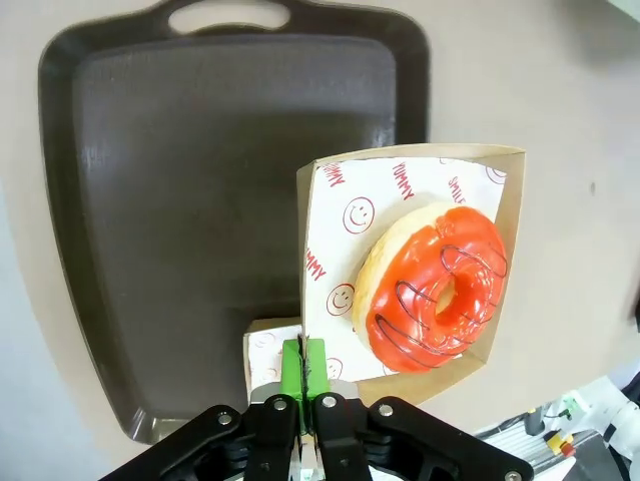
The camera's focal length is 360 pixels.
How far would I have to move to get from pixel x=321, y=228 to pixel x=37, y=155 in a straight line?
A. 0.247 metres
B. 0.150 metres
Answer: A.
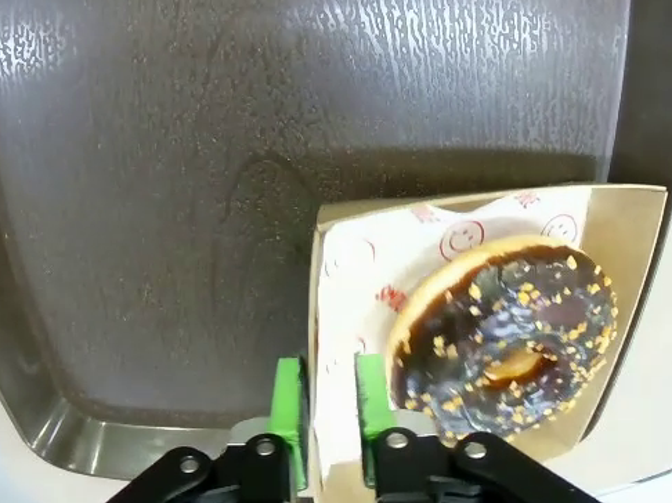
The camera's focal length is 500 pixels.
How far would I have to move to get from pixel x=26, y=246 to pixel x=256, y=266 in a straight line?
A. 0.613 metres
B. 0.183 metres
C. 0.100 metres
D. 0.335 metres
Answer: C.
